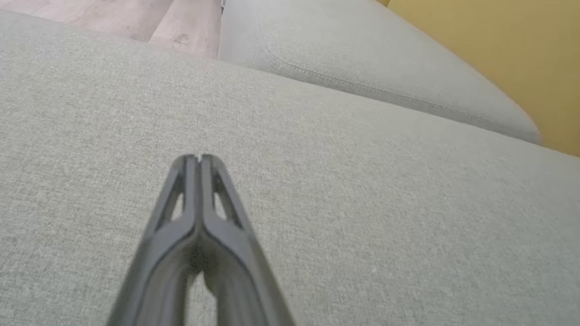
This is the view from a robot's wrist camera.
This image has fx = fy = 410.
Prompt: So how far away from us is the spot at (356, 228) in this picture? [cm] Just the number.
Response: 27.4

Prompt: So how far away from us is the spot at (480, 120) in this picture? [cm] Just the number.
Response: 77.0

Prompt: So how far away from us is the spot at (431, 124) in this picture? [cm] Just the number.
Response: 48.9

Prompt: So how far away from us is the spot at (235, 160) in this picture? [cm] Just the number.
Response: 28.4

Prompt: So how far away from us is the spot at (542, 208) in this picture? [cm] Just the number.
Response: 39.0

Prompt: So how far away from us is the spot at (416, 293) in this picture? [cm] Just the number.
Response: 25.0

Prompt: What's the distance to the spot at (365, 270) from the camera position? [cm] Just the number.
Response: 24.8

